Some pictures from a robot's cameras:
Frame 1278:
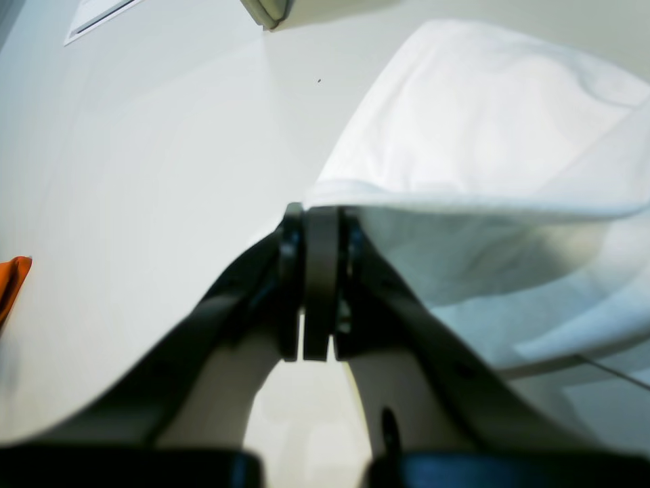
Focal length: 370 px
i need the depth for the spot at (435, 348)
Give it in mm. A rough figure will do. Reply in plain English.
69 millimeters, roughly.
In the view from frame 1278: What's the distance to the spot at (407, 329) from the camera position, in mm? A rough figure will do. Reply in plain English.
About 73 millimeters.
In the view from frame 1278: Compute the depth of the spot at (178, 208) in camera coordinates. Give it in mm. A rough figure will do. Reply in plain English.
Looks like 324 millimeters.
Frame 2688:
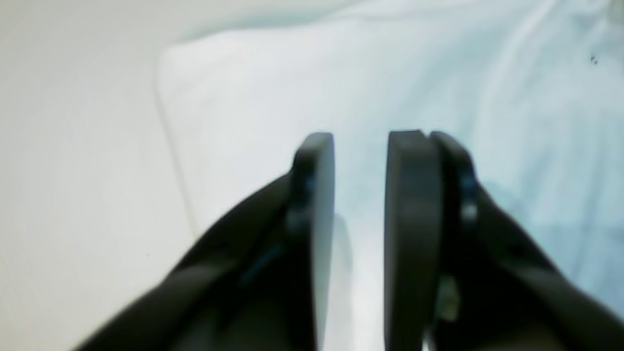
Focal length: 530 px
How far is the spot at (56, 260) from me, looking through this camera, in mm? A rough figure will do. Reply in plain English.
I'd say 221 millimeters.
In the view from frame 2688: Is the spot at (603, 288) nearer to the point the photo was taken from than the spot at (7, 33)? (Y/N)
Y
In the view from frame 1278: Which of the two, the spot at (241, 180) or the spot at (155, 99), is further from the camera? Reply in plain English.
The spot at (155, 99) is farther.
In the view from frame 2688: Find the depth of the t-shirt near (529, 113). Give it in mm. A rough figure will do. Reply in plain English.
About 205 millimeters from the camera.
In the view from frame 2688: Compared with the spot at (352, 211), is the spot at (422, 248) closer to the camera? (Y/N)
Y
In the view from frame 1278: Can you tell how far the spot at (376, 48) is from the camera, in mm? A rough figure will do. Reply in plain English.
About 282 millimeters from the camera.
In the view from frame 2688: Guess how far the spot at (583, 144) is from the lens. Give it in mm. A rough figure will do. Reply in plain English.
199 millimeters from the camera.
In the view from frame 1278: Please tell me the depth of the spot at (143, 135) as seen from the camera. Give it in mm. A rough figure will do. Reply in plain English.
Roughly 387 millimeters from the viewpoint.
